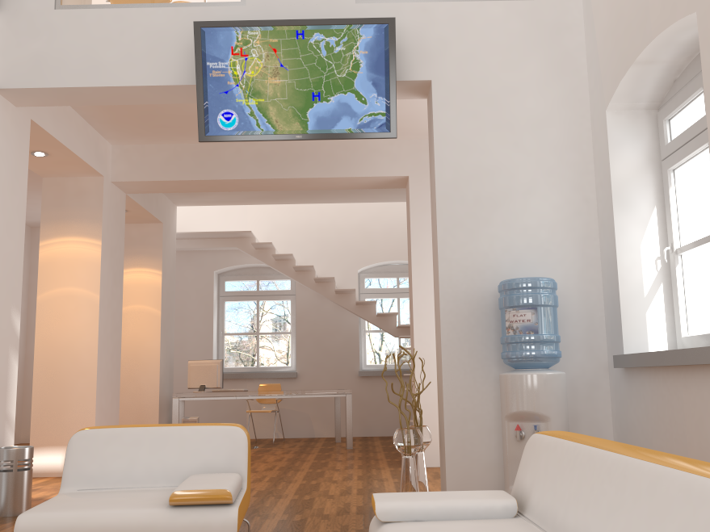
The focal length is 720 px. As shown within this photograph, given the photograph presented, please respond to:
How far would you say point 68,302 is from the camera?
23.6 ft

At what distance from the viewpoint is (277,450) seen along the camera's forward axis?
9057 mm

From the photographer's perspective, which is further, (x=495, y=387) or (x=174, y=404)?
(x=174, y=404)

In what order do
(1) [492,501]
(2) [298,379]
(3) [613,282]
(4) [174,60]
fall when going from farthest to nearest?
(2) [298,379]
(4) [174,60]
(3) [613,282]
(1) [492,501]

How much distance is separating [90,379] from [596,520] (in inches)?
238

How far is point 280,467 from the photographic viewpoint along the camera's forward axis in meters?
7.29

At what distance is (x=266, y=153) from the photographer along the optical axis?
7616 millimetres

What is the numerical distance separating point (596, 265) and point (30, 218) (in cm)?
893

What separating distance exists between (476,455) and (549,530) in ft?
7.99

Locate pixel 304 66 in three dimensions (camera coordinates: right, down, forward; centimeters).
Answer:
(-35, -138, 497)

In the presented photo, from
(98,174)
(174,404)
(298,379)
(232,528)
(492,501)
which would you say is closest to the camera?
(492,501)

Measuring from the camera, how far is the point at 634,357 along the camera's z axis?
165 inches

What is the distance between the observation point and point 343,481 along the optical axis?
6.22 m

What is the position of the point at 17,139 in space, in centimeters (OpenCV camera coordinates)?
(-259, -97, 552)

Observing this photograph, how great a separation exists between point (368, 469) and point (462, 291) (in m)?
2.86

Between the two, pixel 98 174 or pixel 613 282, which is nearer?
pixel 613 282

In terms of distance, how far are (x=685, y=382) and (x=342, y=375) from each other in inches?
307

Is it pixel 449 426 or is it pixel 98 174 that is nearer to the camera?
pixel 449 426

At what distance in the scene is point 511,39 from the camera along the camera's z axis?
5.19 metres

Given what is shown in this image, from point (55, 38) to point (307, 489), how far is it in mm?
3944

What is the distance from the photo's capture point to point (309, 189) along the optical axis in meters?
8.02

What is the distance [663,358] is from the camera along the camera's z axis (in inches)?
149

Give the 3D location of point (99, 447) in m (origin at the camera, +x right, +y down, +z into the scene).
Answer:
(-1.29, 0.92, 3.62)
